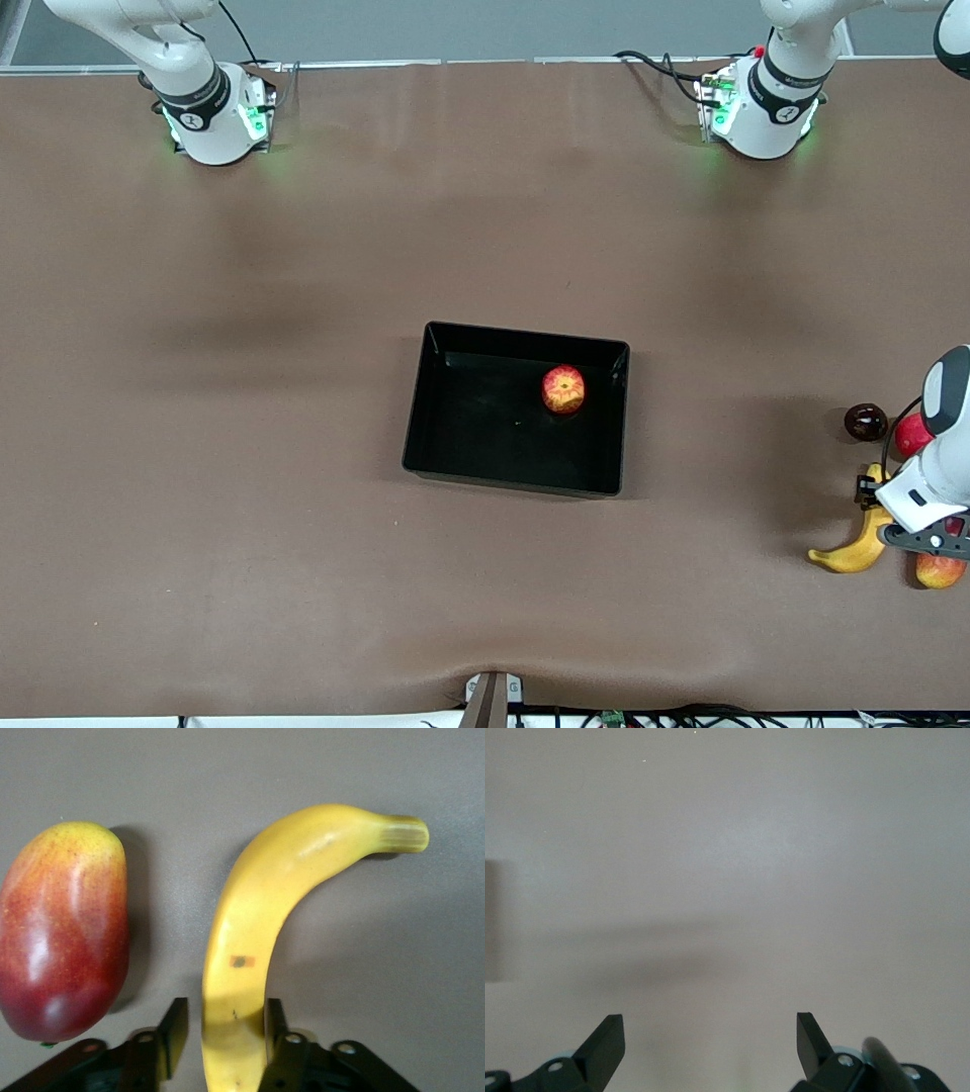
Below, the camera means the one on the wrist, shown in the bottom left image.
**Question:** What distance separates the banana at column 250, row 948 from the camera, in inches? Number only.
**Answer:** 5.3

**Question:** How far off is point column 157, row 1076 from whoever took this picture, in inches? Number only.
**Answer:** 3.4

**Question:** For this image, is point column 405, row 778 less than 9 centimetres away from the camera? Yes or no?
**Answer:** no

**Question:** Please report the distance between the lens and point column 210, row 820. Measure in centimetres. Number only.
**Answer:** 17.1

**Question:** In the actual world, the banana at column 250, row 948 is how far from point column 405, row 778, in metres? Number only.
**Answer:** 0.121

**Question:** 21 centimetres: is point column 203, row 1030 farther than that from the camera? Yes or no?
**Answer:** no

